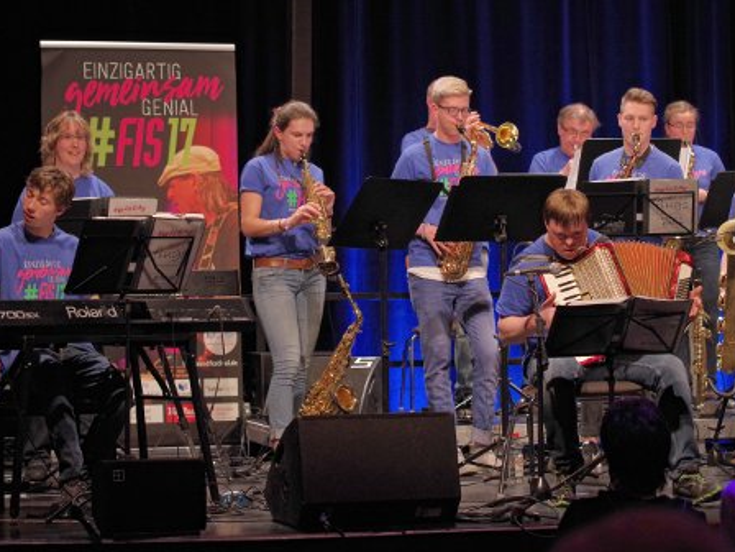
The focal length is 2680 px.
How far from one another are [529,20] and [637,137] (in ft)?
20.7

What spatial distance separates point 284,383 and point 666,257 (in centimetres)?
254

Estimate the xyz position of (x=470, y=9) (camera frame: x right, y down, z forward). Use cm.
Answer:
(84, -218, 2192)

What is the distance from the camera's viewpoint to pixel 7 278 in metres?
13.2

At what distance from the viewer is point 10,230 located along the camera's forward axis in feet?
43.5

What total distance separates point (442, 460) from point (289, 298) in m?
3.71

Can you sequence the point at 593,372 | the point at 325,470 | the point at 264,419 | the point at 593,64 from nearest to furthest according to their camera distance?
1. the point at 325,470
2. the point at 593,372
3. the point at 264,419
4. the point at 593,64

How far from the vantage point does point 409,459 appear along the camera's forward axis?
10932 mm

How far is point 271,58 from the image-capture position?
816 inches

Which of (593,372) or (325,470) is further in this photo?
(593,372)

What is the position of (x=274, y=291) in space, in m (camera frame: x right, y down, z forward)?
(-0.50, 0.08, 14.53)

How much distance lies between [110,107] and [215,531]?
7916mm

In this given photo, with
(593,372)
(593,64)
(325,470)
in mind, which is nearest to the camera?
(325,470)

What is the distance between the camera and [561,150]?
19.0 m

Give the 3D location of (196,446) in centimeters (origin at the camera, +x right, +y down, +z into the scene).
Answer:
(-113, 112, 1763)

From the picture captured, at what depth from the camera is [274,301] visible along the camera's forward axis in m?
14.5

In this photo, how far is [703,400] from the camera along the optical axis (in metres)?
17.6

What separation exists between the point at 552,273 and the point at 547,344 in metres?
1.01

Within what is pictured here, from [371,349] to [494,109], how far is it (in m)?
2.22

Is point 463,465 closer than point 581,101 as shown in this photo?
Yes

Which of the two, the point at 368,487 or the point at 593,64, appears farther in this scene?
the point at 593,64

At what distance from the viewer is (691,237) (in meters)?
15.1

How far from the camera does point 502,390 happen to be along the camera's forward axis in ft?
45.1
